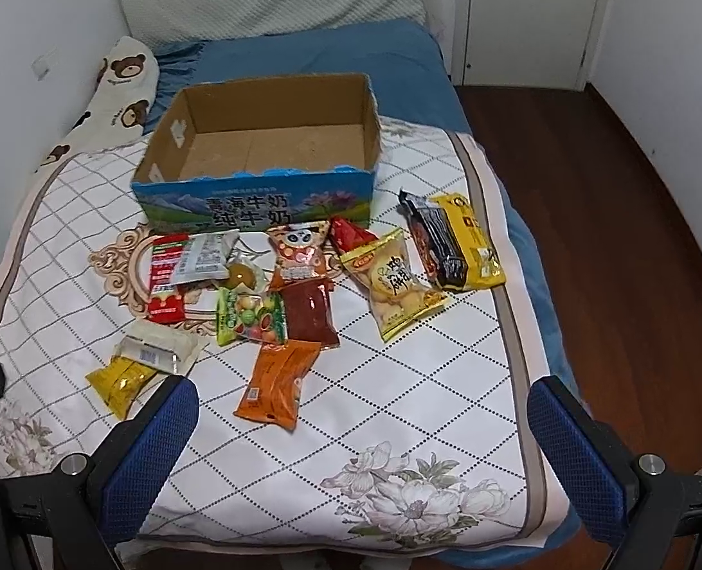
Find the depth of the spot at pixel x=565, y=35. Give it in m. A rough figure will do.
1.61m
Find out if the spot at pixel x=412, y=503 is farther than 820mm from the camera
No
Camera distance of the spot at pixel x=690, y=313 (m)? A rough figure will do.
1.19m
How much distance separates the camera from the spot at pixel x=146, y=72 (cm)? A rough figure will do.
134cm
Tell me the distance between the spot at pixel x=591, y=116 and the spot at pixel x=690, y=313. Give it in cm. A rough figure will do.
126cm
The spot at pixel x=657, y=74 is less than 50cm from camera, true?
No
